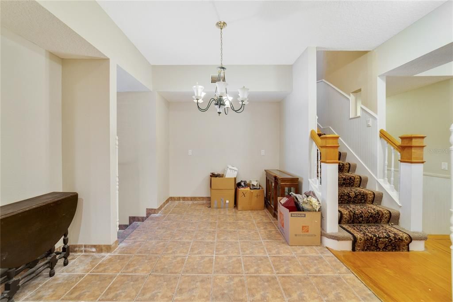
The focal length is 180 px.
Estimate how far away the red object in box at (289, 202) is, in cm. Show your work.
Opposite edges: (287, 195), (293, 211)
True size ≈ 23.9 cm
Apparent size = √((293 - 287)² + (211 - 195)²) = 17 px
Depth = focal length × true size / apparent size = 180 × 23.9 / 17 = 253.1 cm
